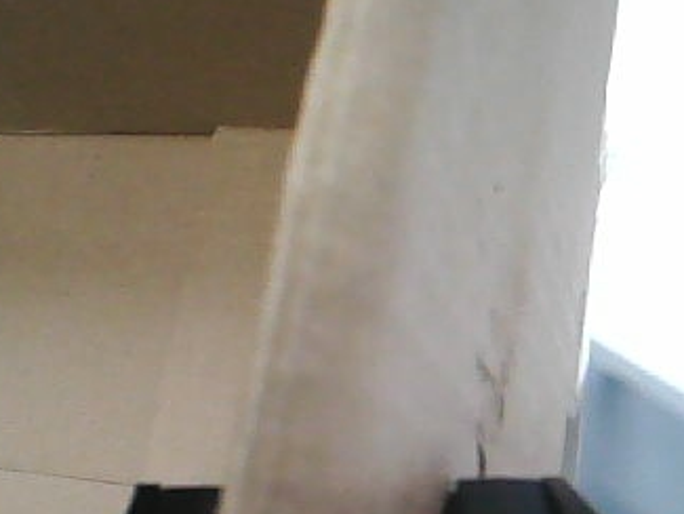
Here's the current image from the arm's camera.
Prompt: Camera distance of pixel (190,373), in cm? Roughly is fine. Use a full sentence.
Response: By my estimate, pixel (190,373) is 35 cm from the camera.

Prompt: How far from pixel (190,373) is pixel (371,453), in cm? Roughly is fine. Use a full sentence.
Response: As the crow flies, pixel (371,453) to pixel (190,373) is 27 cm.

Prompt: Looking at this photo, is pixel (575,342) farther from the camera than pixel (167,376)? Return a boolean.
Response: False

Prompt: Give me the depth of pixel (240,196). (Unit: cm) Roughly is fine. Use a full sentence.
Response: The distance from the camera to pixel (240,196) is 37 cm.

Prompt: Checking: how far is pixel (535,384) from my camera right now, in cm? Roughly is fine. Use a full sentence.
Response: The estimated depth of pixel (535,384) from the camera is 18 cm.

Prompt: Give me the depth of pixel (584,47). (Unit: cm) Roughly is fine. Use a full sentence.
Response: The range from the camera to pixel (584,47) is 21 cm.

